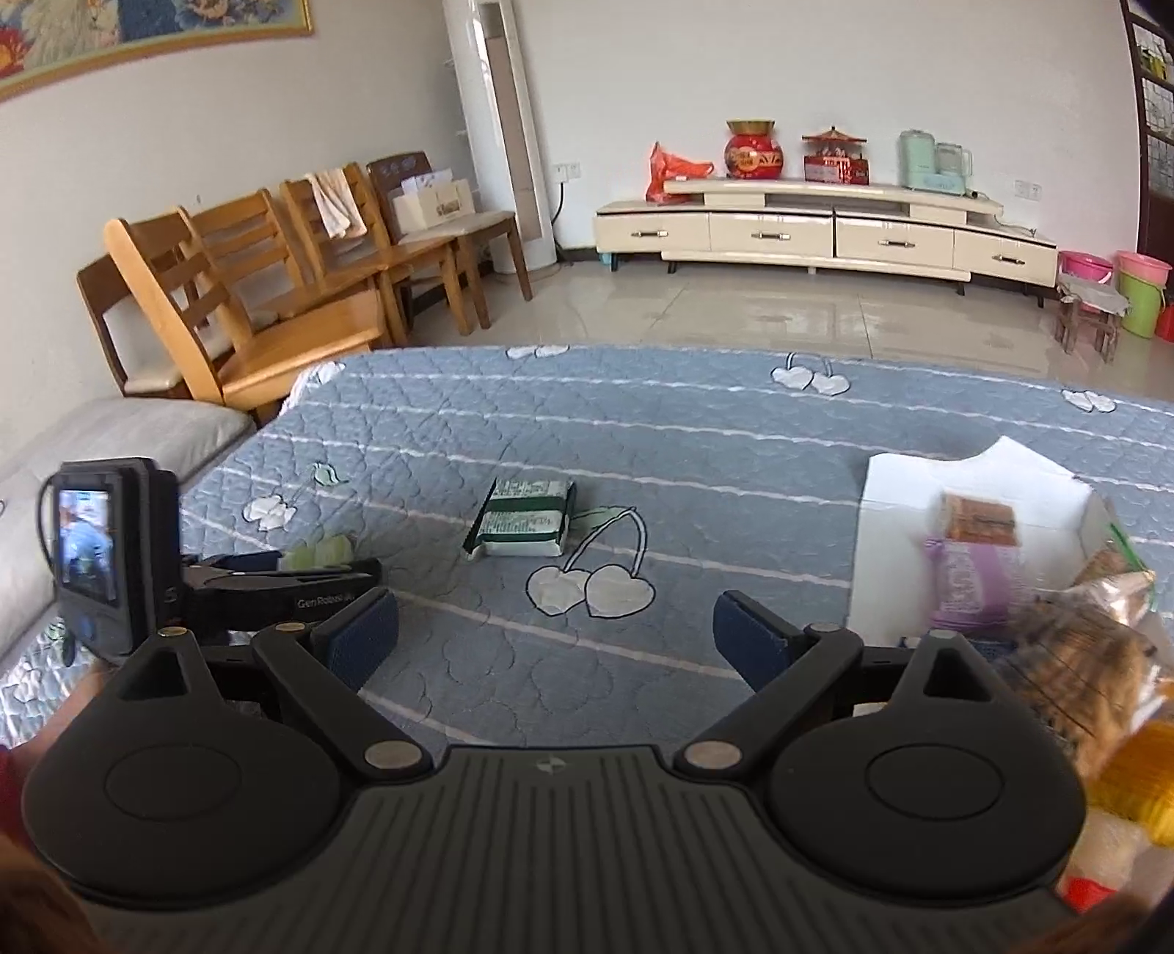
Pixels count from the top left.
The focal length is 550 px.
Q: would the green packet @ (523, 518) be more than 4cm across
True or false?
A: True
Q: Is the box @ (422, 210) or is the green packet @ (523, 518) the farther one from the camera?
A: The box.
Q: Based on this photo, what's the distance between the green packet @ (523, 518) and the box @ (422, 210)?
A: I get 2.038m.
